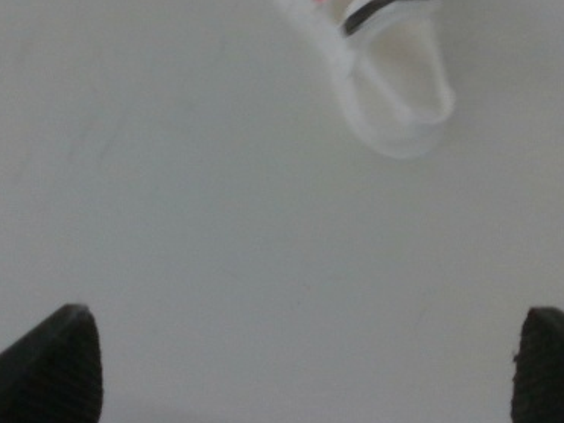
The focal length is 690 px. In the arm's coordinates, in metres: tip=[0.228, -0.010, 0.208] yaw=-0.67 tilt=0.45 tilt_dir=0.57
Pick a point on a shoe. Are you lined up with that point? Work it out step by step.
Shoe: pixel (365, 20)
Spot straight below the gripper: (219, 276)
Error right in the image ≈ 0.048 m
Error up in the image ≈ 0.101 m
Image right, in the arm's axes = (cos(yaw), sin(yaw)) = (cos(-0.67), sin(-0.67)) = (0.784, -0.621)
Image up, in the arm's axes = (-sin(yaw), cos(yaw)) = (0.621, 0.784)
Move = error right × image right + error up × image up = 0.048 × (0.784, -0.621) + 0.101 × (0.621, 0.784) = (0.100, 0.049) m
Target = tip + move = (0.228, -0.010) + (0.100, 0.049) = (0.328, 0.039) m
Length of the move = √(0.100² + 0.049²) = 0.111 m
Lined up (within 0.02 m)? 0.111 ≥ 0.02, so no
